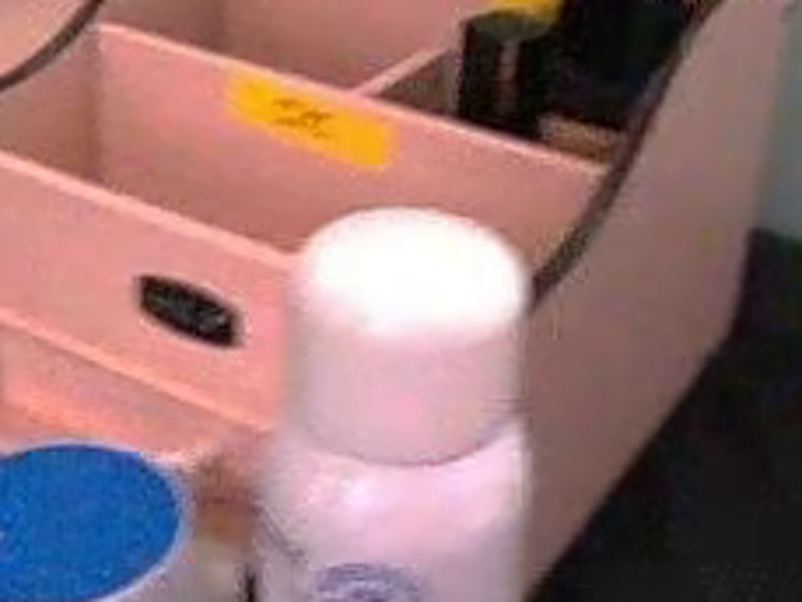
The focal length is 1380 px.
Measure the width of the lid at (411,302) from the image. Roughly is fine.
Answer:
3 cm
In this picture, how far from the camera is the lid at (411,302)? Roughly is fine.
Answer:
19 cm
